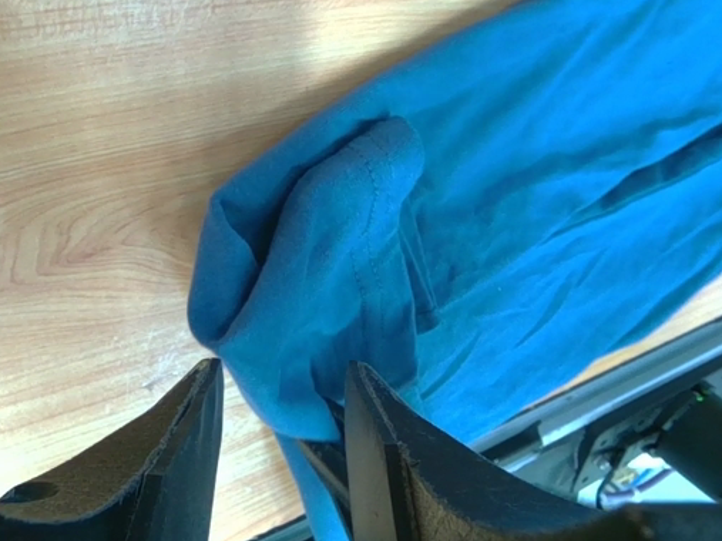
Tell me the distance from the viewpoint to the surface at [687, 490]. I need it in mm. roughly 561 millimeters
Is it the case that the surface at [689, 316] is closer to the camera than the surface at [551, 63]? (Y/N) N
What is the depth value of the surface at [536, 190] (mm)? roughly 244 millimeters
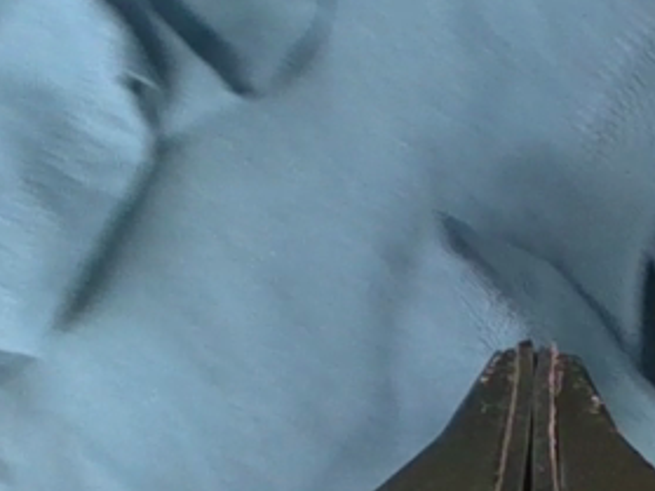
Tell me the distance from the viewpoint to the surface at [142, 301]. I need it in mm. roughly 262 millimeters
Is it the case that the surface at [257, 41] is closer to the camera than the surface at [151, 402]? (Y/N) Y
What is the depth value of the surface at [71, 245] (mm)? roughly 243 millimeters
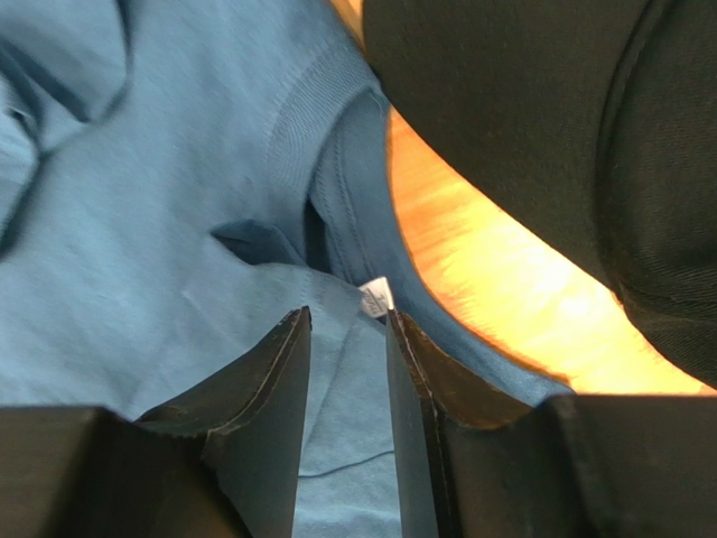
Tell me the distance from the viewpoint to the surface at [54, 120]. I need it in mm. roughly 181 millimeters
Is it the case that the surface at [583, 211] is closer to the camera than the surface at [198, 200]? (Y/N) Y
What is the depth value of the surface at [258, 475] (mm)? roughly 71 millimeters
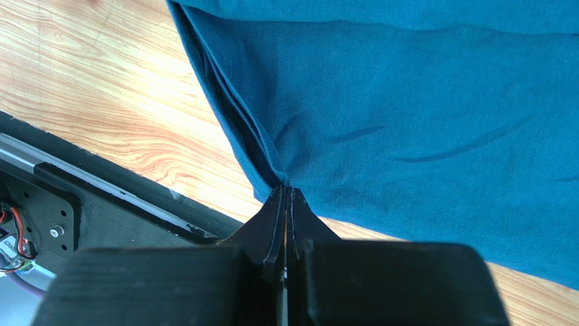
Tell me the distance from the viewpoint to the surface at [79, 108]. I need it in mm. roughly 220 millimeters
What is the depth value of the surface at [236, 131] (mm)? roughly 173 millimeters
